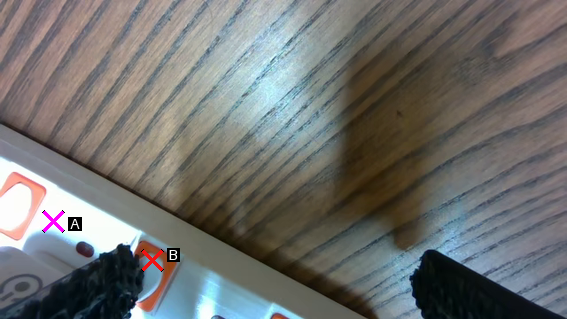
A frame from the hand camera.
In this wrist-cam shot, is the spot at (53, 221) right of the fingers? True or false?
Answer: False
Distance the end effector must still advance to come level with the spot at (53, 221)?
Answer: 10 mm
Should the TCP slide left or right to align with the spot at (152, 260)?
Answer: Left
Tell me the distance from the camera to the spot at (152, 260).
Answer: 100 mm
